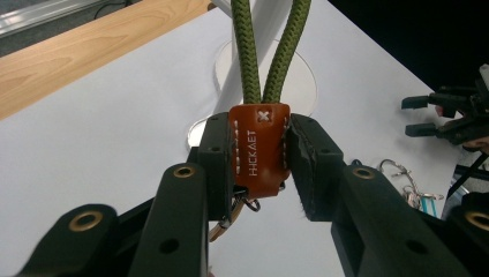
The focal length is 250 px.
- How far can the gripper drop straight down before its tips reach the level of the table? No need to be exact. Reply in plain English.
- I'd estimate 20 cm.
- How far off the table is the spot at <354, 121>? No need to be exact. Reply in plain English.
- It's 0 cm up.
